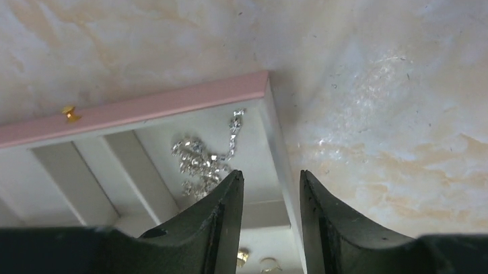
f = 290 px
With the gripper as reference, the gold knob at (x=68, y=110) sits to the left.
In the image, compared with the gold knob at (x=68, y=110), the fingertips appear lower.
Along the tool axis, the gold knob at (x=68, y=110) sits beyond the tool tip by 3 cm.
